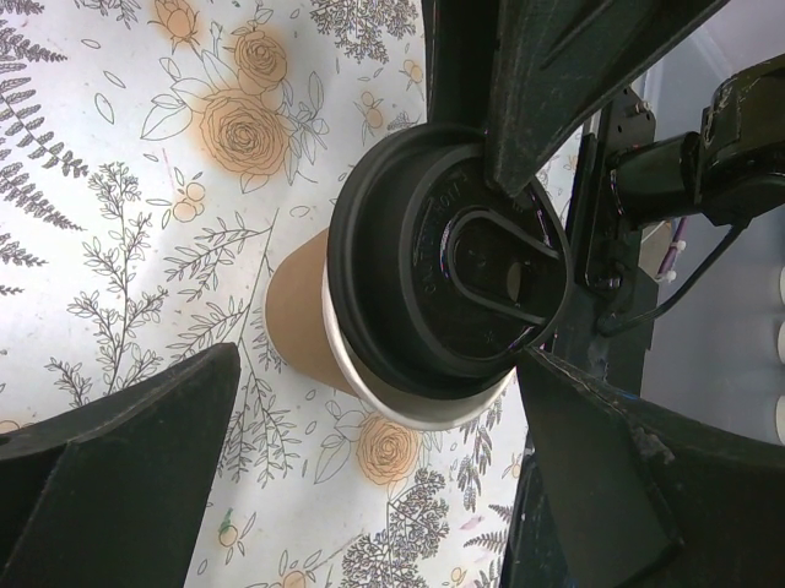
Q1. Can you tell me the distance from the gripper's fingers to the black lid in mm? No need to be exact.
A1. 36

